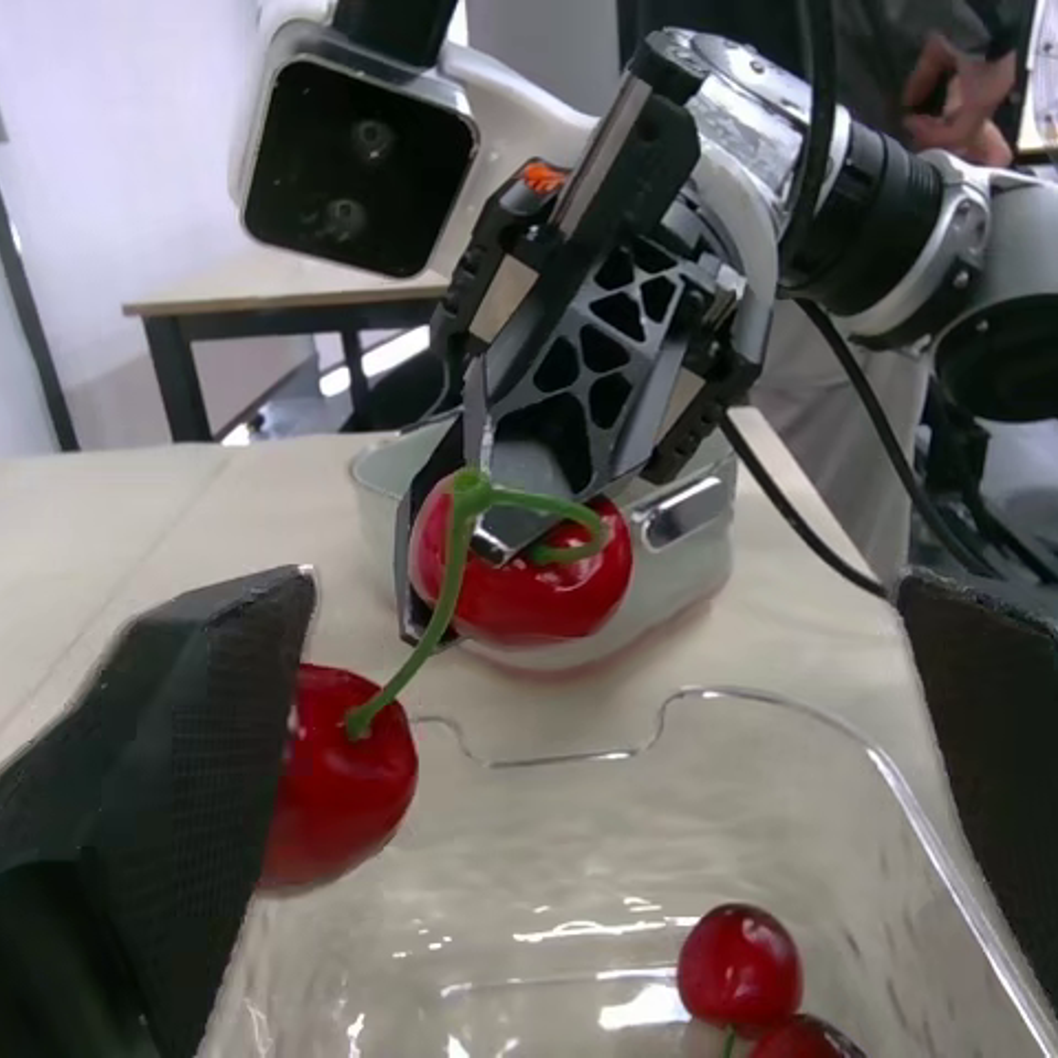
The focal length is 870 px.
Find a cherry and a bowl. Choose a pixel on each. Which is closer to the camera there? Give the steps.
Cherry: at (737, 968), depth ~ 20.9 cm
Bowl: at (516, 926), depth ~ 25.1 cm
Compare the depths: 20.9 < 25.1
Closer to the camera: cherry
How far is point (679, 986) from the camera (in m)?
0.219
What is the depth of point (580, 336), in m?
0.134
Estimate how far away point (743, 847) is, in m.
0.269
